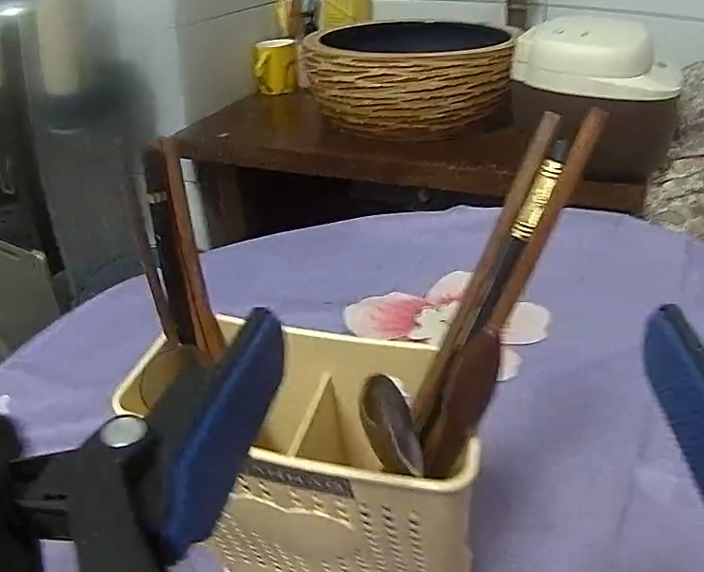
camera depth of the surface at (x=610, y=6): 38.1 in
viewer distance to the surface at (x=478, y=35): 38.4 in
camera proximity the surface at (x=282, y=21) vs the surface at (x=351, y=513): The surface at (x=351, y=513)
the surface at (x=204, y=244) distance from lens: 46.1 in
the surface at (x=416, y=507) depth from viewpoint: 7.6 in
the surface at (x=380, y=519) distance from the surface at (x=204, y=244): 40.4 in
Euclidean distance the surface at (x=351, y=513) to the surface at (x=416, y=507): 1.1 in
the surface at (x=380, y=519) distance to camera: 8.1 in
